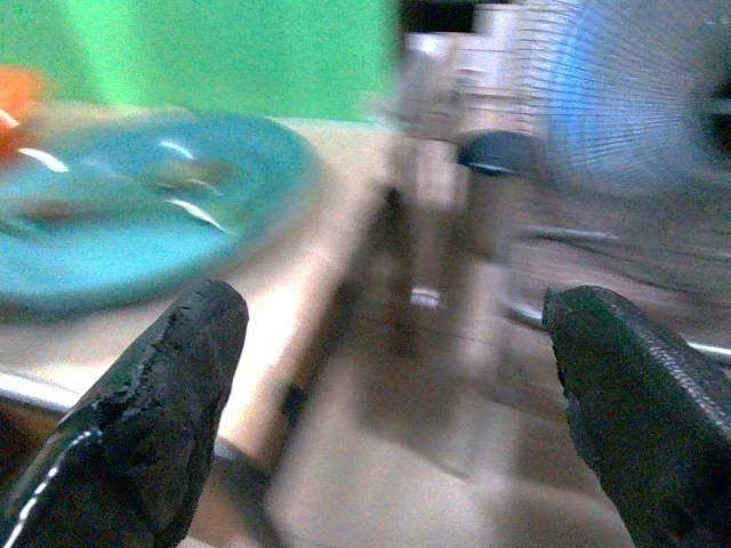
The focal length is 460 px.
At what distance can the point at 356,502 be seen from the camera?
31.15 inches

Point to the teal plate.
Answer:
[126,206]

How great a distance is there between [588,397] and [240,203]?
0.852 feet

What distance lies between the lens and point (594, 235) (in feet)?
2.179

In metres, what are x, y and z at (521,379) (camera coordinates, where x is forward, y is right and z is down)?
(0.578, 0.200, 0.136)

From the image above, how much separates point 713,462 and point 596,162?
0.495m

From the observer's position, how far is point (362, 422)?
895 mm

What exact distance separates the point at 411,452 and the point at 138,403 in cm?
85.6

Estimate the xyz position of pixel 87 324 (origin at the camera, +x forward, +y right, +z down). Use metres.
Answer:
(0.237, -0.141, 0.027)

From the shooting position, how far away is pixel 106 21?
0.447 m

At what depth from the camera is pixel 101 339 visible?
0.748 feet

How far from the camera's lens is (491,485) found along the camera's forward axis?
80.3cm

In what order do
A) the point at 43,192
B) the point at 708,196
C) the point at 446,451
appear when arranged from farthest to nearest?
1. the point at 446,451
2. the point at 708,196
3. the point at 43,192

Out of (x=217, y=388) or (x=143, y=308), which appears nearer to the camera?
(x=217, y=388)

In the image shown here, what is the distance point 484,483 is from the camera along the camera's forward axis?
806 mm

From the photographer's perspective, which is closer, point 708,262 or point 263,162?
point 263,162

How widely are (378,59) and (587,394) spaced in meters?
0.367

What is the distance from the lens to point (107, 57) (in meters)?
0.472
